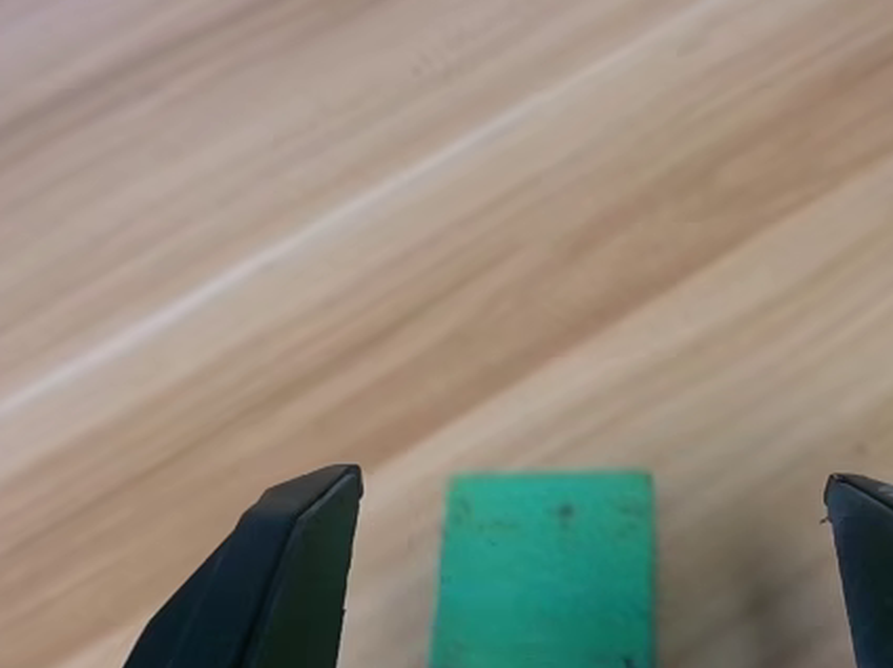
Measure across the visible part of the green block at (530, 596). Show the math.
True span ≈ 3.9 cm
Edge pixels: (435, 596), (656, 596)
Apparent span = 656 - 435 = 221 px
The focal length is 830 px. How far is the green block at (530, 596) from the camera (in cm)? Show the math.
Distance from the camera = focal length · true span / apparent span = 830 · 3.9 / 221 = 14.6 cm
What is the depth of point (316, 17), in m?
0.31
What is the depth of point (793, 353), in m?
0.21
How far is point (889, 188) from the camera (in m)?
0.23
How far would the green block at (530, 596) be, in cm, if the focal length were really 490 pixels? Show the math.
Distance from the camera = focal length · true span / apparent span = 490 · 3.9 / 221 = 8.6 cm
